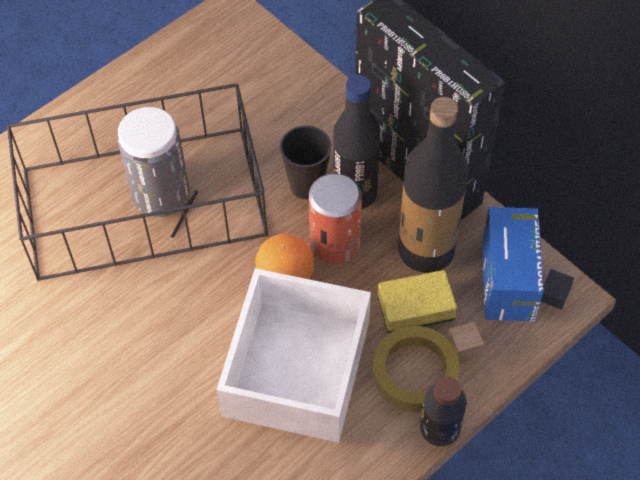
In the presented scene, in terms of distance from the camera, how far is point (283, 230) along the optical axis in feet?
5.29

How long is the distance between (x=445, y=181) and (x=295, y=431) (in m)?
0.35

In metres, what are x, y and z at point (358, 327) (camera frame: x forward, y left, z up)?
(1.446, -0.046, -0.106)

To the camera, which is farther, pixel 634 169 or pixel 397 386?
pixel 634 169

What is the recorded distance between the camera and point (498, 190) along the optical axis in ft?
7.70

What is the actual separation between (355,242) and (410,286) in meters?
0.10

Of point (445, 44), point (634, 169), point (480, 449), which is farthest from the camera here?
point (480, 449)

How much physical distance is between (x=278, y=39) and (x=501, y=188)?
0.71 m

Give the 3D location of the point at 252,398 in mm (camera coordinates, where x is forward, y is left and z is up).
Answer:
(1400, 79, -185)

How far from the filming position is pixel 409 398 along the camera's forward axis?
1.45 meters

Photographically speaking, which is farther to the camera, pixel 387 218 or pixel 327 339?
pixel 387 218

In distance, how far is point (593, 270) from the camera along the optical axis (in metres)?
2.25

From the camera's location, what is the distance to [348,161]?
153.6 cm

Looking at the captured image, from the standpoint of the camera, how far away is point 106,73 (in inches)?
69.31

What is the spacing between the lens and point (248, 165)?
1.67 meters

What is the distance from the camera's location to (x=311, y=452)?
4.738 feet

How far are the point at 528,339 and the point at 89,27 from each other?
161.1 cm
